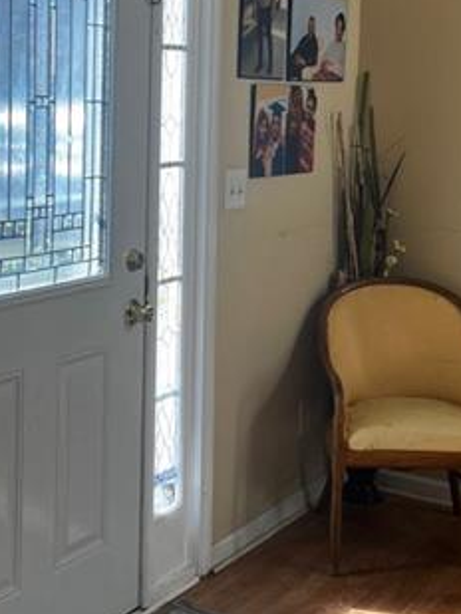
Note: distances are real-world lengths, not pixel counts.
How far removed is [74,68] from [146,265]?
25.4 inches

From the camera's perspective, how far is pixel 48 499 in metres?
2.91

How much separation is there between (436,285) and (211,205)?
3.62 ft

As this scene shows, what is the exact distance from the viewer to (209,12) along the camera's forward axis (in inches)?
127

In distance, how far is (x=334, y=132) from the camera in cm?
408

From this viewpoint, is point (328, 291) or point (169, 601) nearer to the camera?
point (169, 601)

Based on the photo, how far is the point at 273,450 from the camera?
393cm

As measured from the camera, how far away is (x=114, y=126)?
290cm

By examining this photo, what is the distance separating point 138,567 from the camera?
331 centimetres

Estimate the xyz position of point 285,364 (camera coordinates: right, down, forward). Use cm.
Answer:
(19, 19, 394)

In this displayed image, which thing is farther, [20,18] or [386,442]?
[386,442]

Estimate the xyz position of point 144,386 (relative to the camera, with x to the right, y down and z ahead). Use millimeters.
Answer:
(-247, 220, 3212)

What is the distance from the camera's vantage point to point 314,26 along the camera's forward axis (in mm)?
3827

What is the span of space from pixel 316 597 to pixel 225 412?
60 centimetres

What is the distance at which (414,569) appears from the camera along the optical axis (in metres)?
3.74

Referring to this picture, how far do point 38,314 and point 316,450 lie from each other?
1.71 m

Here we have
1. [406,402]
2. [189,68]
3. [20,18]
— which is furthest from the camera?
[406,402]

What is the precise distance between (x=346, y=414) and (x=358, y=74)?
133 centimetres

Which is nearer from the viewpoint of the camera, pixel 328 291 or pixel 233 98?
pixel 233 98

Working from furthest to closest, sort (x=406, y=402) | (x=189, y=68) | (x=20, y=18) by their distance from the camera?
(x=406, y=402)
(x=189, y=68)
(x=20, y=18)

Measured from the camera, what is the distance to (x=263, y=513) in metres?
3.92

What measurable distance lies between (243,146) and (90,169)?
0.76 m

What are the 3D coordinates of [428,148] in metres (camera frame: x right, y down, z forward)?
(0.73, -0.59, 4.14)
